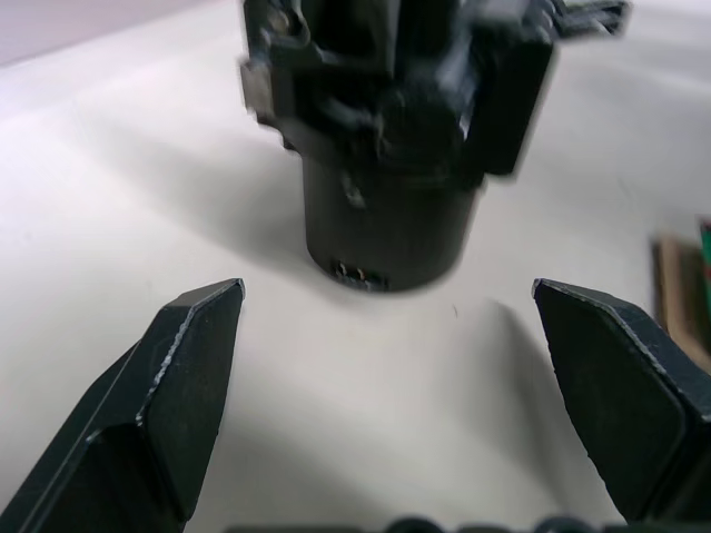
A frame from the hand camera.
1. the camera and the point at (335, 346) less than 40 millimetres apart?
No.
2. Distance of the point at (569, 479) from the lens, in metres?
0.084 metres.
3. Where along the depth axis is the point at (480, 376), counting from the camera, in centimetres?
9.9 centimetres.
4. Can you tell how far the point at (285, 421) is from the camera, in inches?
3.6 inches.
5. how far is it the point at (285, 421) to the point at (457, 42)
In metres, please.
0.078 metres.
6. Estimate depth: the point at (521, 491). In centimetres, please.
8.1 centimetres.
